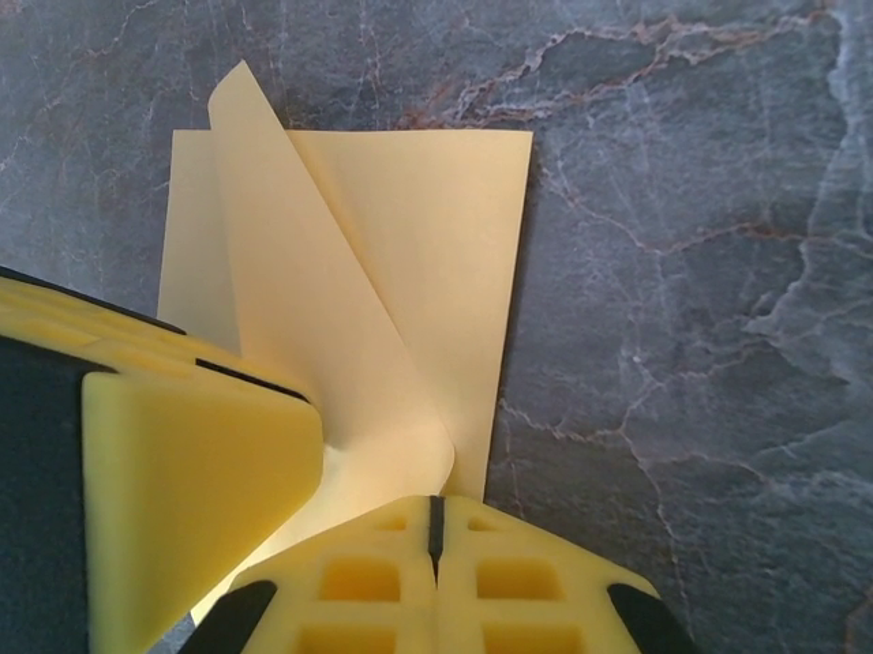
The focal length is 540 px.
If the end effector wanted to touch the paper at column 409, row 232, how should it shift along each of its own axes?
left: 0.6 cm; up: 4.5 cm; forward: 2.4 cm
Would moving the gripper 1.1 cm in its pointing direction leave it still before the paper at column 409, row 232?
yes
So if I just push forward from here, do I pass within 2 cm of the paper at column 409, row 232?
no
